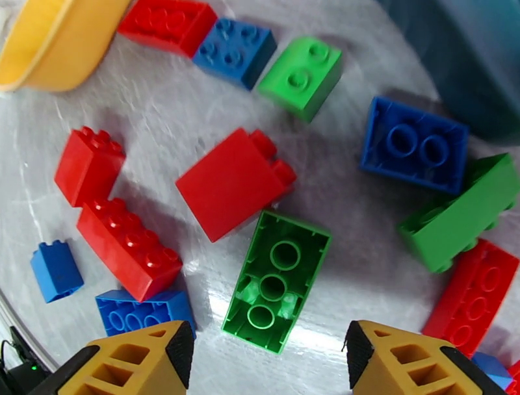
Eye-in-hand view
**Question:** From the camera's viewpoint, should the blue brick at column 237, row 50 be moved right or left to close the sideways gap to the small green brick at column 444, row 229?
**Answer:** right

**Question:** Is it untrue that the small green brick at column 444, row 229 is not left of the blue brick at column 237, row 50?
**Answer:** no

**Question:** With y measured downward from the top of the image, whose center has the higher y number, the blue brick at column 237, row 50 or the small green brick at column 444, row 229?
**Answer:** the small green brick

